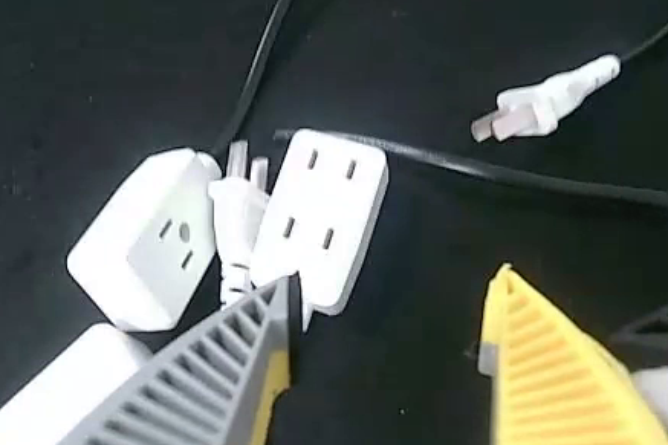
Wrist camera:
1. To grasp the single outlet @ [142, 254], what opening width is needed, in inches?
1.3
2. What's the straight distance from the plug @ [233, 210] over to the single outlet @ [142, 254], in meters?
0.031
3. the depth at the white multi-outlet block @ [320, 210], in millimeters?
200
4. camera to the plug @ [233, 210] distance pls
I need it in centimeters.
20.4
